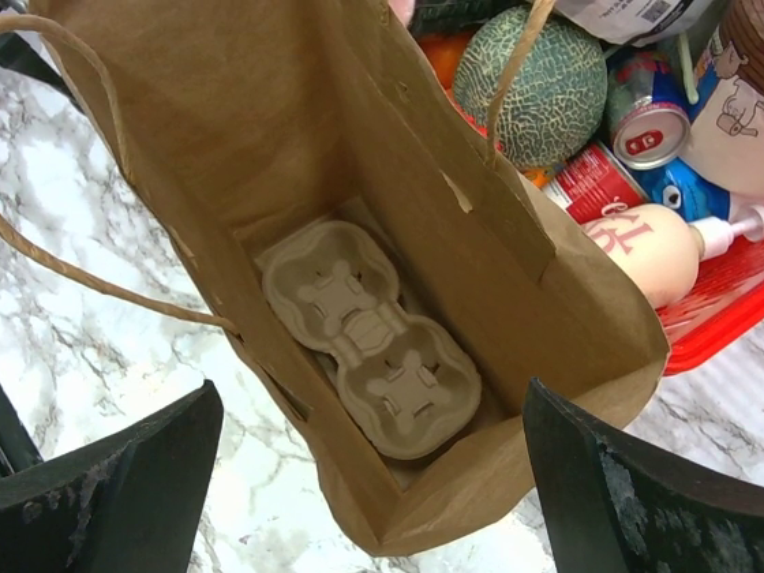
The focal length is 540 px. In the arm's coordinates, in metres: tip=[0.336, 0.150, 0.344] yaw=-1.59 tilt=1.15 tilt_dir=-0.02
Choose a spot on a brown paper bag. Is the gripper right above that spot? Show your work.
Brown paper bag: pixel (250, 119)
Spot straight below the gripper: (390, 454)
Gap right in the image ≈ -0.085 m
Gap up in the image ≈ 0.203 m
Image right, in the arm's axes = (cos(yaw), sin(yaw)) = (cos(-1.59), sin(-1.59)) = (-0.019, -1.000)
Image up, in the arm's axes = (-sin(yaw), cos(yaw)) = (1.000, -0.019)
Move = gap right × image right + gap up × image up = -0.085 × (-0.019, -1.000) + 0.203 × (1.000, -0.019) = (0.205, 0.081) m
Target = tip + move = (0.336, 0.150) + (0.205, 0.081) = (0.541, 0.231) m
Distance to move = √(0.205² + 0.081²) = 0.220 m
Lined up (within 0.02 m)? 0.220 ≥ 0.02, so no
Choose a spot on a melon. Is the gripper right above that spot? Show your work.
Melon: pixel (554, 105)
Spot straight below the gripper: (390, 454)
Gap right in the image ≈ 0.123 m
Gap up in the image ≈ 0.232 m
Image right, in the arm's axes = (cos(yaw), sin(yaw)) = (cos(-1.59), sin(-1.59)) = (-0.019, -1.000)
Image up, in the arm's axes = (-sin(yaw), cos(yaw)) = (1.000, -0.019)
Move = gap right × image right + gap up × image up = 0.123 × (-0.019, -1.000) + 0.232 × (1.000, -0.019) = (0.230, -0.127) m
Target = tip + move = (0.336, 0.150) + (0.230, -0.127) = (0.566, 0.023) m
Distance to move = √(0.230² + (-0.127)²) = 0.263 m
Lined up (within 0.02 m)? 0.263 ≥ 0.02, so no
